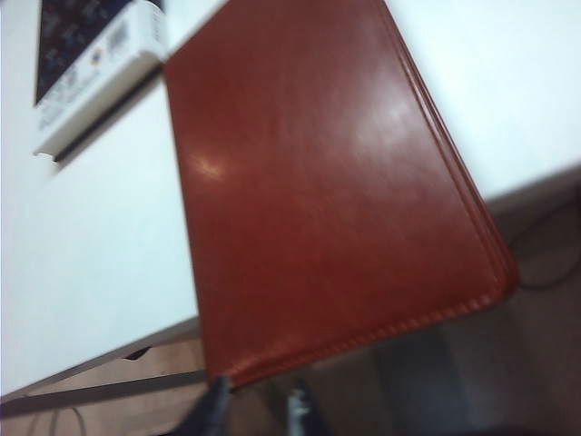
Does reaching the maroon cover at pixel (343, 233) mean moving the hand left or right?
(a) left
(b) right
b
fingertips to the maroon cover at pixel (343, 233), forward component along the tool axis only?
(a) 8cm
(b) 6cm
a
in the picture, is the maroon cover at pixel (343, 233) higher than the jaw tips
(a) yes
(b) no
a
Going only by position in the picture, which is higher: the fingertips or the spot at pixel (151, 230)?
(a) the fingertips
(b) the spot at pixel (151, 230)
b
